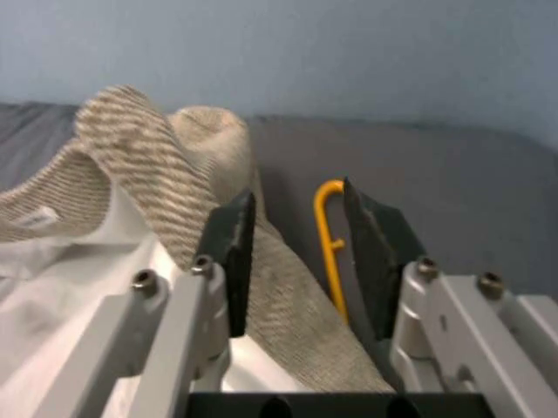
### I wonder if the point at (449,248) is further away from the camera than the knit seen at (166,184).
Yep.

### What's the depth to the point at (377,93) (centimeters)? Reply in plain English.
Along the camera's viewing axis, the point at (377,93) is 42.2 centimeters out.

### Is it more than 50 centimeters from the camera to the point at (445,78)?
Nope.

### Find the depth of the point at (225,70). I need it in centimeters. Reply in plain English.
The z-distance from the camera to the point at (225,70) is 49.6 centimeters.

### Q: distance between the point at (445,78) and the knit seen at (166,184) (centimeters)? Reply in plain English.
The knit seen at (166,184) lies at a distance from the point at (445,78) of about 38.7 centimeters.

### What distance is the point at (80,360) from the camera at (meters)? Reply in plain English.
The point at (80,360) lies at roughly 0.065 meters from the camera.

